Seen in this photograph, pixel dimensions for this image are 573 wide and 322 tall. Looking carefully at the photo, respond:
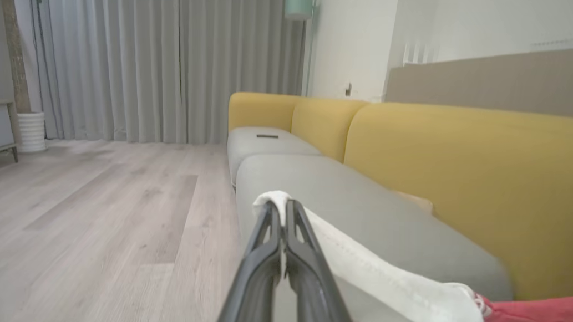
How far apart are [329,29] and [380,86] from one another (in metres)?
1.23

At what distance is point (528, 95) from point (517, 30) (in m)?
0.54

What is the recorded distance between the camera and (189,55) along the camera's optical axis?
3.27 m

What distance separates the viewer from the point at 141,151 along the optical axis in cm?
285.1

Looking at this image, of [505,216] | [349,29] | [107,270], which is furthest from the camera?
[349,29]

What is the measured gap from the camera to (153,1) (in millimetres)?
3067

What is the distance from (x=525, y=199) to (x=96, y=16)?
12.862ft

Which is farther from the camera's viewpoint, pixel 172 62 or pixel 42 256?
pixel 172 62

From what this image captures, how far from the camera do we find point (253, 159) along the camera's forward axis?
139.2 centimetres

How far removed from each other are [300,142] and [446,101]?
0.97 metres

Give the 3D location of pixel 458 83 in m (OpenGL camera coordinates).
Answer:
(0.767, 0.346, -1.238)

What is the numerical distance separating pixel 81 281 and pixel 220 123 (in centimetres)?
278.9

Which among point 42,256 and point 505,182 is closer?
point 505,182

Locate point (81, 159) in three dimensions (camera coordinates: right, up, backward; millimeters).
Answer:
(-1844, 13, -2368)

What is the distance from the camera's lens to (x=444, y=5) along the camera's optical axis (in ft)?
5.51

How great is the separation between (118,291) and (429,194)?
1108 millimetres

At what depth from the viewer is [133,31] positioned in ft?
10.12

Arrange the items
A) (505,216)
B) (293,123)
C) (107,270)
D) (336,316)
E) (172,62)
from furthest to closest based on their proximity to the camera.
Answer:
(172,62)
(293,123)
(107,270)
(505,216)
(336,316)

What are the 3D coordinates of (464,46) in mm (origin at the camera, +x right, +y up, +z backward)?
(977, 630, -1531)

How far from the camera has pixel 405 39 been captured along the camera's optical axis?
1740 millimetres

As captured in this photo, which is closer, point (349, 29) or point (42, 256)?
point (42, 256)

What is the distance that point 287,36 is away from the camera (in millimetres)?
3489

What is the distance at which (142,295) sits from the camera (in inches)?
33.45
